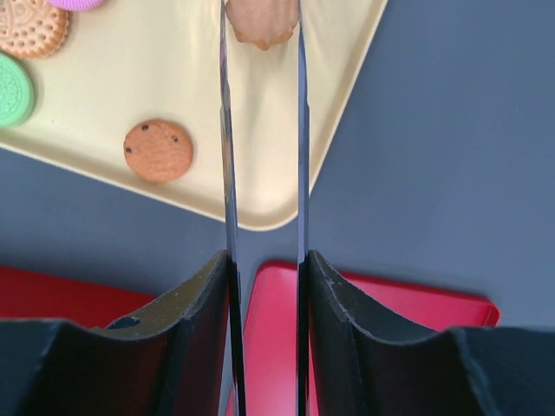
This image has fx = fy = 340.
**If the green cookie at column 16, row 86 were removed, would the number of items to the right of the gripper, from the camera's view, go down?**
no

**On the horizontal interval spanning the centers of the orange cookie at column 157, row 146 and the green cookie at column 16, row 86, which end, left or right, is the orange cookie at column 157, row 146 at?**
right

